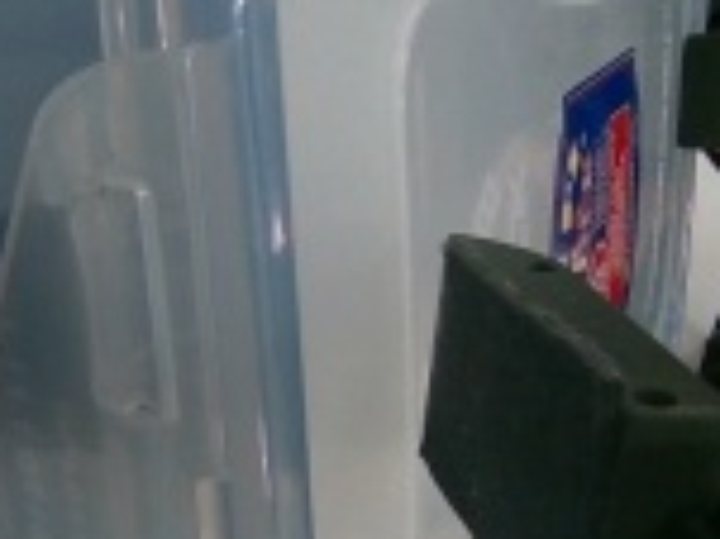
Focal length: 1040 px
> At what distance from the camera does the spot at pixel <283, 40> appear?
Around 9.8cm
> Depth reading at the spot at pixel <193, 488>?
Around 10.3cm
> Give me the depth of the spot at pixel <40, 517>.
Around 11.6cm
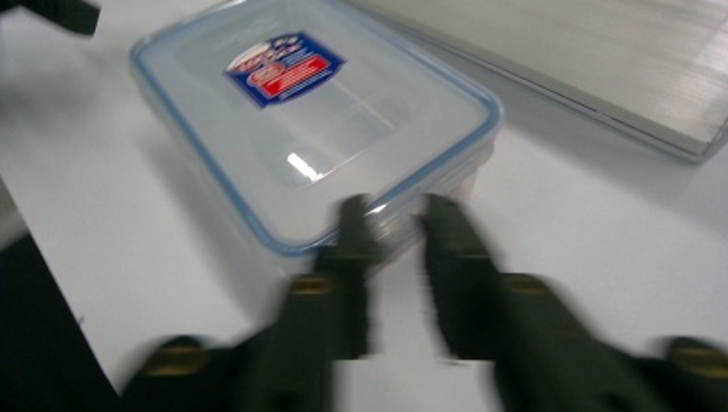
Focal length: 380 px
> At what distance from the camera does the spot at pixel <231, 37> appear?
Around 21.5cm
> Depth reading at the spot at pixel <205, 146>?
Around 17.3cm
> Give me the depth of the spot at pixel <19, 197>.
Around 25.4cm
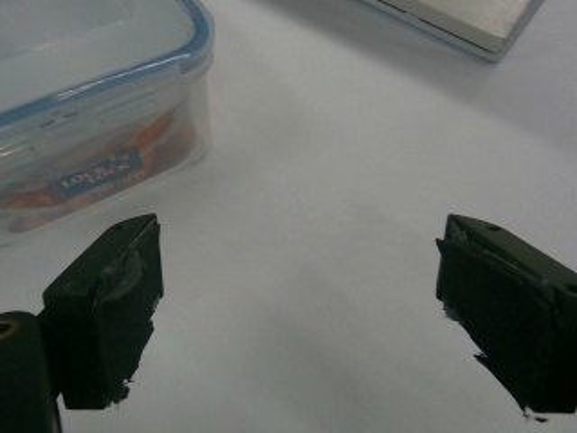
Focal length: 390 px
> At what distance from the camera does the spot at pixel <280, 305> appear?
Around 16.0cm
> Depth reading at the spot at pixel <181, 210>?
Around 17.8cm
> Give me the depth of the spot at pixel <201, 379>.
Around 14.5cm
